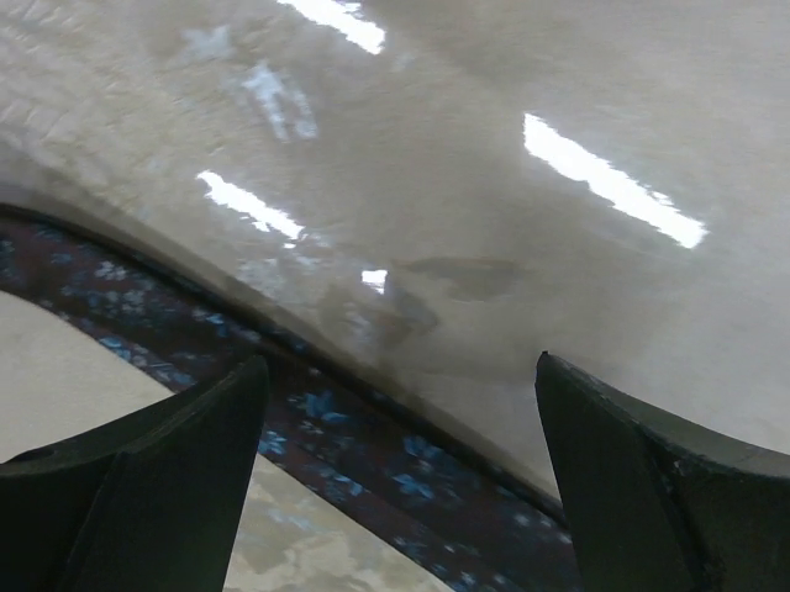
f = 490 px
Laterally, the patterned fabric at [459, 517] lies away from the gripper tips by 0.020 metres right.
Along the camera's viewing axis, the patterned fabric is 0.166 metres out.
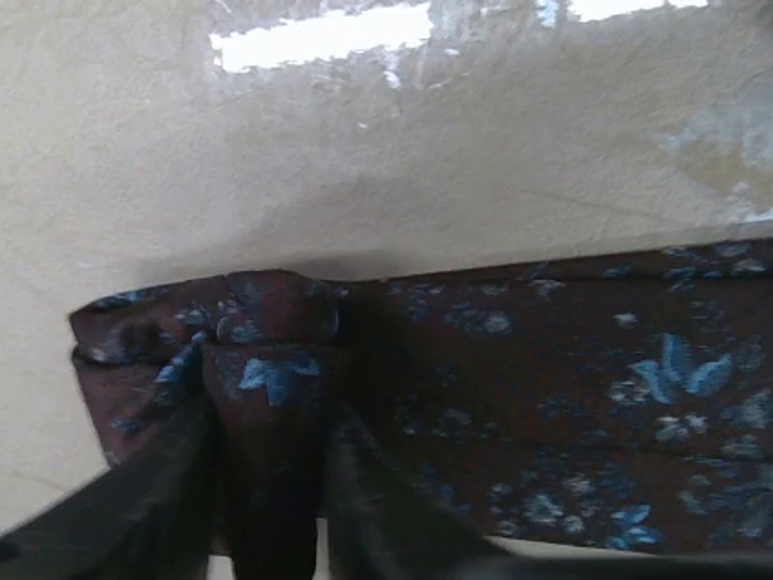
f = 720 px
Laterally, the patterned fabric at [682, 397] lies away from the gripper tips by 0.075 metres right.
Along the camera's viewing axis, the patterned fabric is 0.127 metres out.
